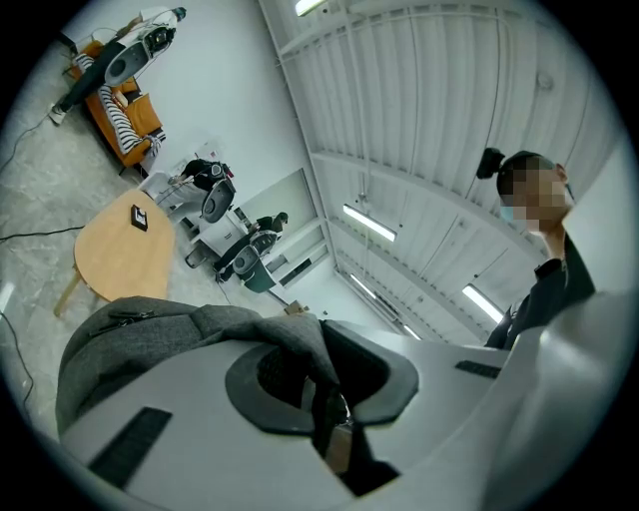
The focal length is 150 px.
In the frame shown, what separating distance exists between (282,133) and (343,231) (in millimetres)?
2507

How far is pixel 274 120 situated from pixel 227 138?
81.5 centimetres

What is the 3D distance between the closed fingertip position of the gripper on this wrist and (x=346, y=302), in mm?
5237

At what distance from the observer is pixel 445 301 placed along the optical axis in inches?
88.81

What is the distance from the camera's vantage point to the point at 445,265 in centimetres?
192.3

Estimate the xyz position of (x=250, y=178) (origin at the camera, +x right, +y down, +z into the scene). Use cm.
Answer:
(-117.9, -126.5, 230.9)

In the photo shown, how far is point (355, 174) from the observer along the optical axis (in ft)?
7.60

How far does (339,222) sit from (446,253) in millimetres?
2571

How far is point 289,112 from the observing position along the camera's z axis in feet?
6.51

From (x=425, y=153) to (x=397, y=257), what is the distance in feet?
6.82

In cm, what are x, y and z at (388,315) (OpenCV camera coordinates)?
(229.2, 210.9, 446.4)

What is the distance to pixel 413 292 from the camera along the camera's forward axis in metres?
3.06

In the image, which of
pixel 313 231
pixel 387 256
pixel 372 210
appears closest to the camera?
pixel 372 210

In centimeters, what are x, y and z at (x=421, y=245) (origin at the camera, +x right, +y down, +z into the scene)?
(163.8, -10.7, 213.0)

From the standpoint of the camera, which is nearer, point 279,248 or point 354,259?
point 279,248

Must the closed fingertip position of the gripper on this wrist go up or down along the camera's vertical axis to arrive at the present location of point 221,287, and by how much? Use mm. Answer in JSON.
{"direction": "down", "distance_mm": 485}

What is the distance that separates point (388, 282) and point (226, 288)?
373.5cm

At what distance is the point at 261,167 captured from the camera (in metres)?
2.32

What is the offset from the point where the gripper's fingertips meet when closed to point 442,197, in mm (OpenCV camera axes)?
(1285, -625, 1154)

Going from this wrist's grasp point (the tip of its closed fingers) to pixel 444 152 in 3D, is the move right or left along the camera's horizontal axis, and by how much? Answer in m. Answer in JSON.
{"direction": "right", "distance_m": 1.231}

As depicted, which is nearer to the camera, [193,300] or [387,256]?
[193,300]

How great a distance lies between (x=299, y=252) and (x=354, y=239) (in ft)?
5.91

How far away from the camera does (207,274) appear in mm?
1831

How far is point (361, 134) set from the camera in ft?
5.53

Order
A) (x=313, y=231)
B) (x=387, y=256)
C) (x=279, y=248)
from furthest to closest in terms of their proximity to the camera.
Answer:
(x=313, y=231), (x=279, y=248), (x=387, y=256)

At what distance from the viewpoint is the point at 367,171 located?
1.81 m
